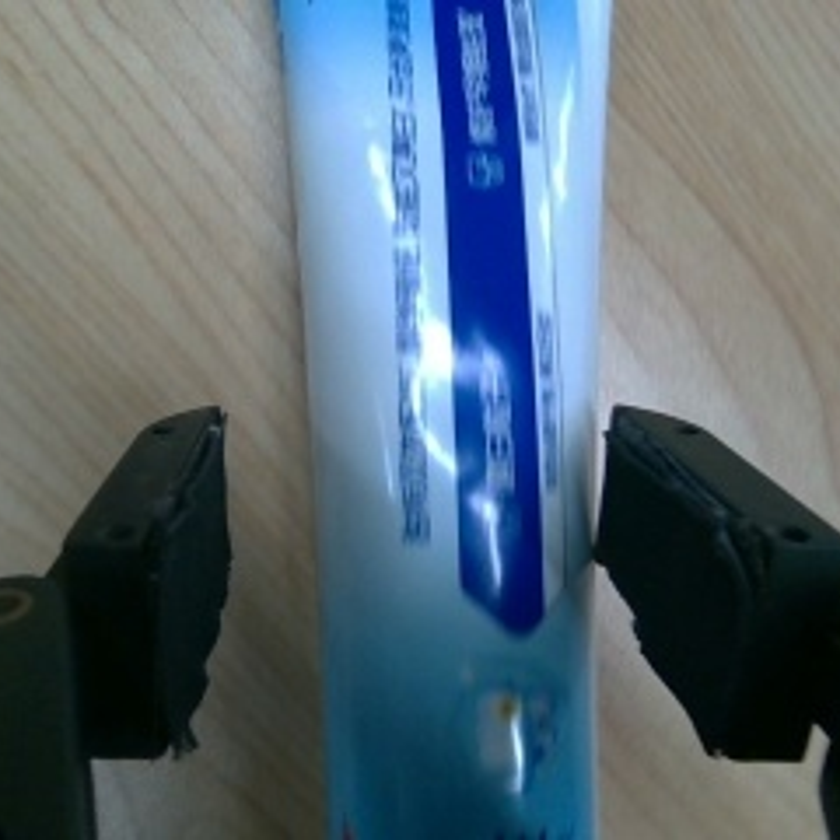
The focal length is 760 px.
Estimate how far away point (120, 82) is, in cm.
12.7
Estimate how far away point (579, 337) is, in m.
0.094
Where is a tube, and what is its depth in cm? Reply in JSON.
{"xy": [449, 435], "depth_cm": 10.1}
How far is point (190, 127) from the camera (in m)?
0.128
